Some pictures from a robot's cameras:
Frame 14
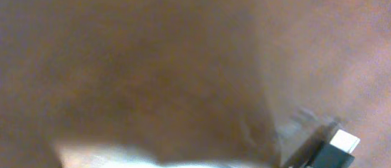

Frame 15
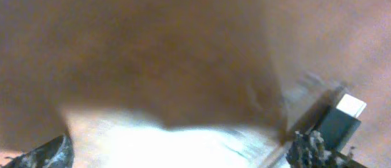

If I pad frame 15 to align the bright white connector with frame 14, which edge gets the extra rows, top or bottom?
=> top
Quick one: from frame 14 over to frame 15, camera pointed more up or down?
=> down
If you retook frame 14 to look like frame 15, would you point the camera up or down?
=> down
